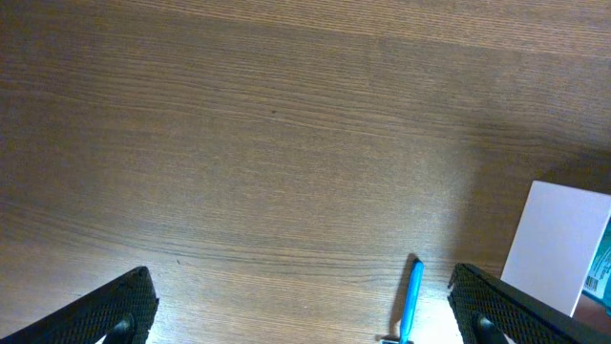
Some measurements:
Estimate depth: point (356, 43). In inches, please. 12.9 in
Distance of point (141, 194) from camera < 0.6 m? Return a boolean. True
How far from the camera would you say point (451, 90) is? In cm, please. 33.0 cm
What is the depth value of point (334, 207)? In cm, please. 34.8 cm
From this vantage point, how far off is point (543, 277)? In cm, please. 28.7 cm
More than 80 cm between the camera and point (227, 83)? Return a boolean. False
